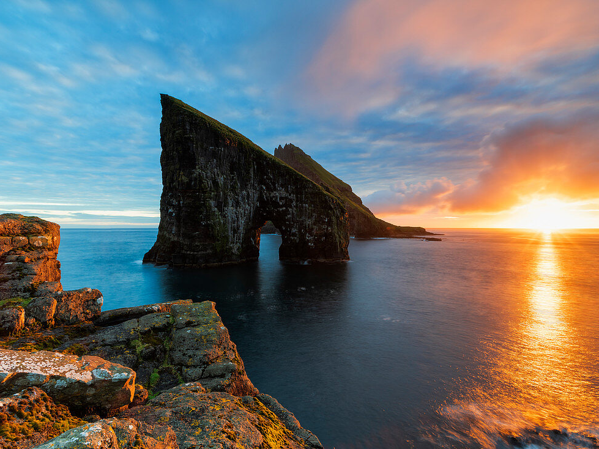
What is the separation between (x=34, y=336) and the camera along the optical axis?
28.1 ft

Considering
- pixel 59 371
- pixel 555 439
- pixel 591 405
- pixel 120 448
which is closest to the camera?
pixel 120 448

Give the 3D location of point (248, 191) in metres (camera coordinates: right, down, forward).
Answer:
(-13.12, -8.23, 62.45)

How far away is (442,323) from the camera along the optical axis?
28.9 m

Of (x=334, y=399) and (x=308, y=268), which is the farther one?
(x=308, y=268)

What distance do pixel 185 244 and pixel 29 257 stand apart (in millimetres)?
46815

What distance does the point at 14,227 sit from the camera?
1176 cm

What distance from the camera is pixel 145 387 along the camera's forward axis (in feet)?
27.2

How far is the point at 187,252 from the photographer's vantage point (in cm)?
5596

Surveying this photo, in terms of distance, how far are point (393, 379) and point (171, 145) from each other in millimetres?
61136

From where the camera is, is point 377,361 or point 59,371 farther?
point 377,361

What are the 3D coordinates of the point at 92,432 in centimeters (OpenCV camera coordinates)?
(-323, 323, 377)

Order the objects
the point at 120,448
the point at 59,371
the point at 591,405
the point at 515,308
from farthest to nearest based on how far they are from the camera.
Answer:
the point at 515,308 > the point at 591,405 > the point at 59,371 > the point at 120,448

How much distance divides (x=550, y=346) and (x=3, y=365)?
36092mm

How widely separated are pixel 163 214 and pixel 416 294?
5725cm

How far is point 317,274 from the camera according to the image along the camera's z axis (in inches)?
2155

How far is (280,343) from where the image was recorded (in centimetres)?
2294

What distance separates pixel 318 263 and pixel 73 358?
207 ft

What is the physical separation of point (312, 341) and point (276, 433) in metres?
17.2

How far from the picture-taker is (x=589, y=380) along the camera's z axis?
61.6 ft

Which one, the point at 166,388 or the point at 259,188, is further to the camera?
the point at 259,188

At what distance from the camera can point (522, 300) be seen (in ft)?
131

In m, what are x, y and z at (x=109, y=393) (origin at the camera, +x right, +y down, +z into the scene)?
(-4.34, 3.86, 5.54)
